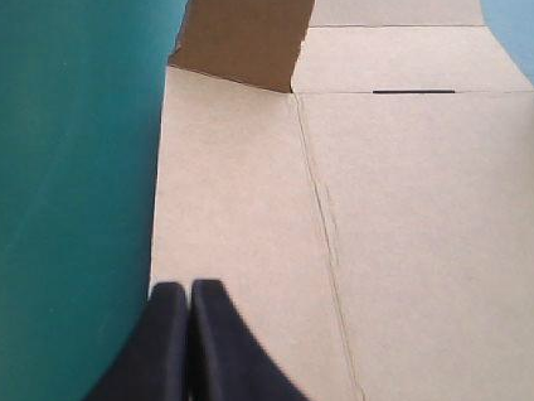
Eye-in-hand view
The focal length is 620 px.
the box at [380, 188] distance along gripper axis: 10 inches
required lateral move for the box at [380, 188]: Right
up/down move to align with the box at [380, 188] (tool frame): 3 inches down
